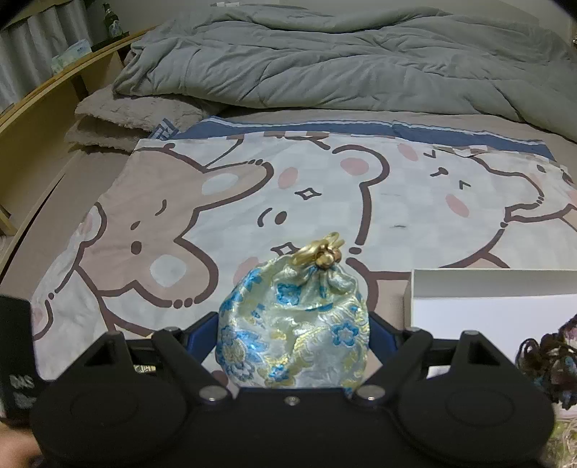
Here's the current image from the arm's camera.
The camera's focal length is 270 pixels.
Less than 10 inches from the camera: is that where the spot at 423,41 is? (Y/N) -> N
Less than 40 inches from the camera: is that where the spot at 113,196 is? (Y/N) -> Y
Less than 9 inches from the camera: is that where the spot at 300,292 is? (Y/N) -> Y
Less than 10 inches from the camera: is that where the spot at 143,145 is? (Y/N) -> N
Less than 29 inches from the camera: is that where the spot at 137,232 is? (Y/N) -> Y
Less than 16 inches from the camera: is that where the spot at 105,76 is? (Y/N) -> N
